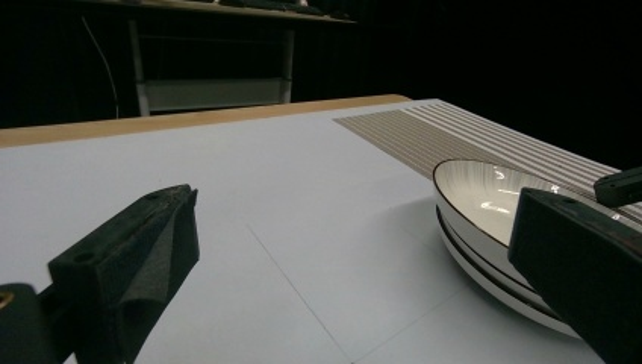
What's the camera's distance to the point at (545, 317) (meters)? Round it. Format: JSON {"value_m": 0.19}
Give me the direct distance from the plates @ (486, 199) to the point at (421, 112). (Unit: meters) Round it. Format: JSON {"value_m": 0.30}
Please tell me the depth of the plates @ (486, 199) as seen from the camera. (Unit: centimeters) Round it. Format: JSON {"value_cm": 32}
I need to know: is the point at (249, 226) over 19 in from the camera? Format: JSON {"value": false}
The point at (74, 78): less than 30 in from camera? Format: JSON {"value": false}
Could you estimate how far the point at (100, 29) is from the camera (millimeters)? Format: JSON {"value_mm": 1294}
